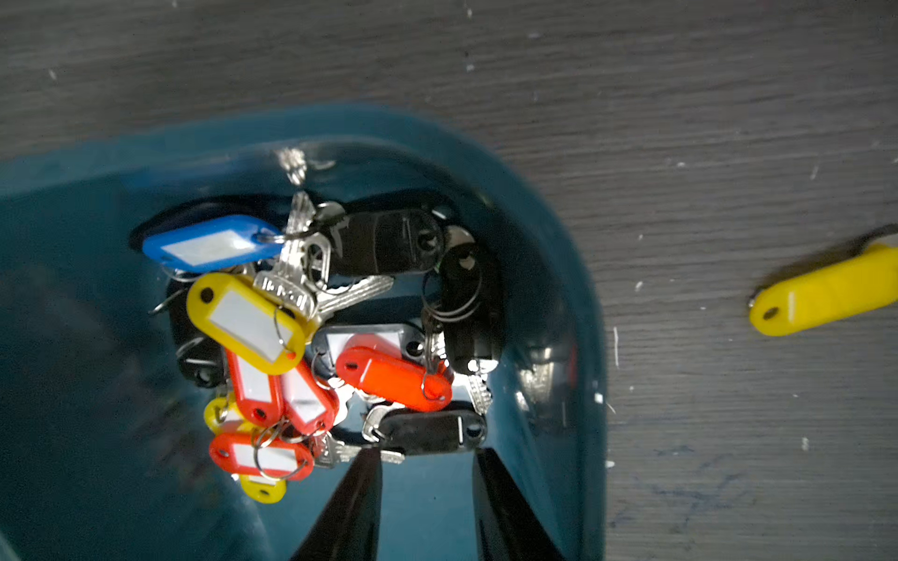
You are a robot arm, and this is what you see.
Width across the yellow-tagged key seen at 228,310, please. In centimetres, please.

2.3 cm

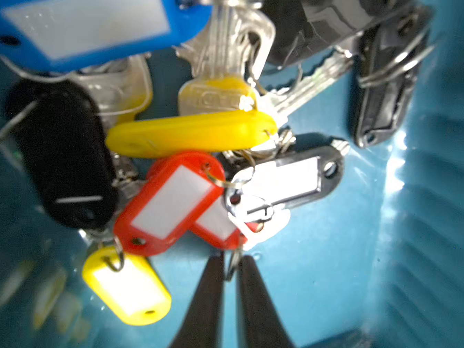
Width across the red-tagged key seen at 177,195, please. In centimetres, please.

2.2 cm

